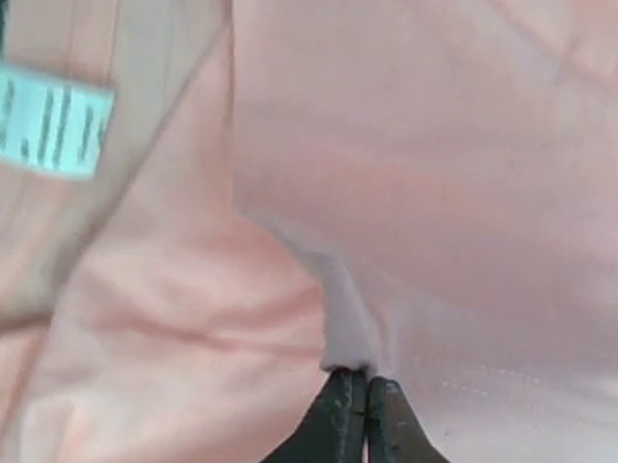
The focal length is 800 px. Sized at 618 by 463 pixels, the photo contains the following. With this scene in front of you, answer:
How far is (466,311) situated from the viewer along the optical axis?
23.3 cm

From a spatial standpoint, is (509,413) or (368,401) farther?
(509,413)

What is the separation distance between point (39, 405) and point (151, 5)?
115 mm

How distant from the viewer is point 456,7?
233 millimetres

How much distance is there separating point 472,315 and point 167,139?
0.10 metres

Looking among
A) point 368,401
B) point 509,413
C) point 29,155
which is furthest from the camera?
point 509,413

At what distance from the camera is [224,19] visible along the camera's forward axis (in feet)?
0.76

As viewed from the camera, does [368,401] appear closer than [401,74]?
Yes

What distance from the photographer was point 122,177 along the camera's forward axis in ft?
0.77

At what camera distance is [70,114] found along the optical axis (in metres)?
0.22

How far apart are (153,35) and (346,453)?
0.16m

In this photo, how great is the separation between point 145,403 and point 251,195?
0.227ft

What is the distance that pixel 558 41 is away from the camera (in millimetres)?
240

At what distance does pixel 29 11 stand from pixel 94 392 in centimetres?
10.6

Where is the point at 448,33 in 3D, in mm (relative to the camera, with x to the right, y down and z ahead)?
(41, -58, 234)

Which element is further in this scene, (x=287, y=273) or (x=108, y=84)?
(x=287, y=273)

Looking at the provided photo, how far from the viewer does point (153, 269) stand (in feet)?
0.77

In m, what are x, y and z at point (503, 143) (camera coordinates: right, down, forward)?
(0.059, -0.027, 0.241)

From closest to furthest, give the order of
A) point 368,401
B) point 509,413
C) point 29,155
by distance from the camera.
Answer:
point 368,401, point 29,155, point 509,413

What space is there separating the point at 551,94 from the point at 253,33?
9.2cm

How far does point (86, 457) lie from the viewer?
0.780 feet

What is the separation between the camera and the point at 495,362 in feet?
0.78

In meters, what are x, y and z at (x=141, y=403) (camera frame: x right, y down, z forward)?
(-0.050, 0.051, 0.237)
